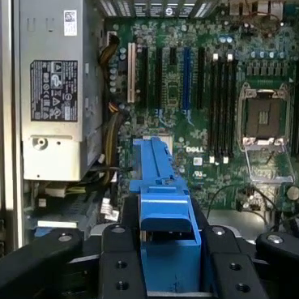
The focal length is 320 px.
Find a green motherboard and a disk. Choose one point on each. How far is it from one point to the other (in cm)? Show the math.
Green motherboard: at (233, 106), depth ≈ 47.4 cm
Disk: at (160, 180), depth ≈ 14.8 cm
Difference in the image plane ≈ 14.2 cm
Depth difference = 47.4 - 14.8 = 32.6 cm
Total distance = √(difference in the image plane² + depth difference²) = √(14.2² + 32.6²) = 35.6 cm
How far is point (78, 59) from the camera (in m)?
0.33
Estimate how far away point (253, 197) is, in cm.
48.0
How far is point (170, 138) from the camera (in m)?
0.48
